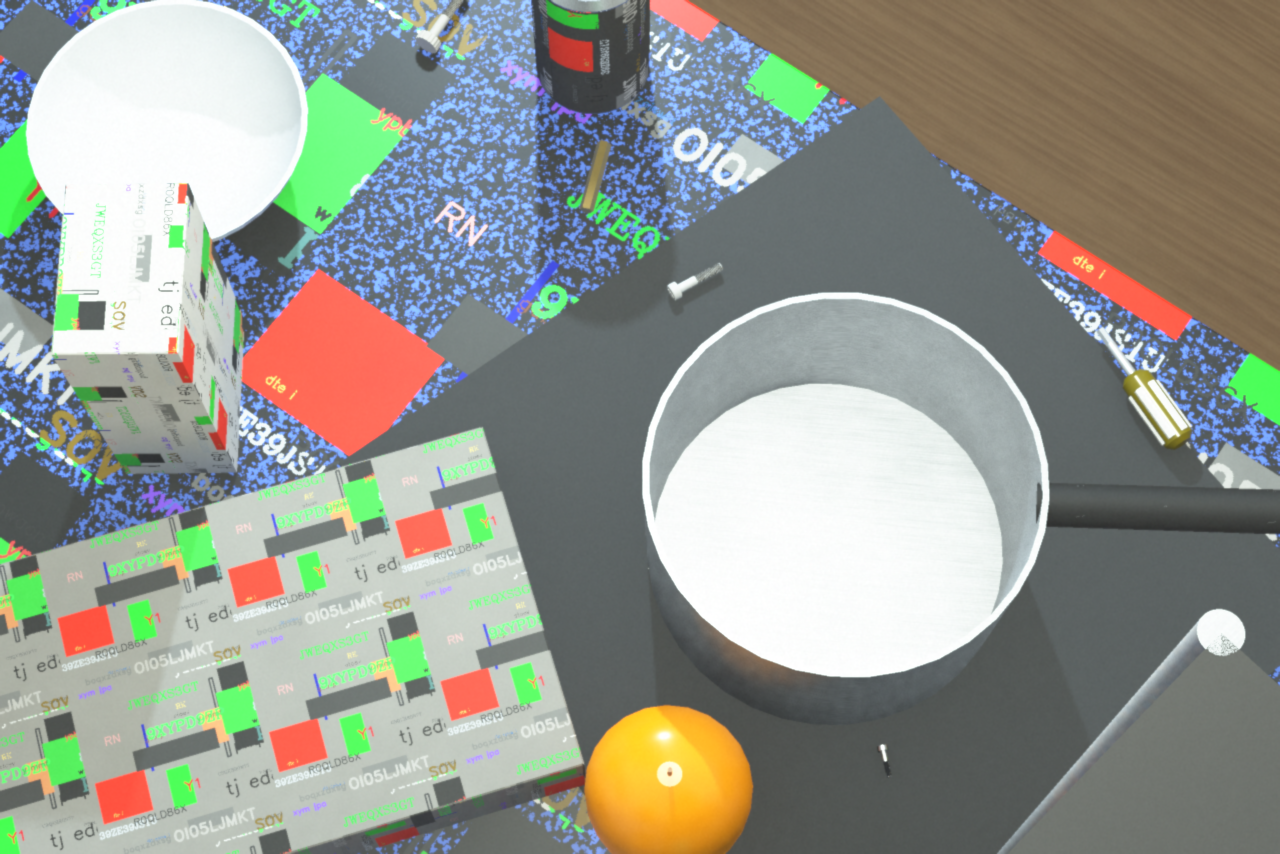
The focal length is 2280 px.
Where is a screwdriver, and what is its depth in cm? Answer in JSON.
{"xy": [1151, 401], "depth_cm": 124.0}
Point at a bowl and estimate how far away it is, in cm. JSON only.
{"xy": [172, 109], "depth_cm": 131.7}
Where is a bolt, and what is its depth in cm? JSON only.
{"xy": [692, 281], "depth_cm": 127.5}
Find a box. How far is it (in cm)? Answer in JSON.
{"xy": [149, 327], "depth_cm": 108.6}
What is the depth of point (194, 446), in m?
1.203
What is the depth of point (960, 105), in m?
2.128
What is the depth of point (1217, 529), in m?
1.105
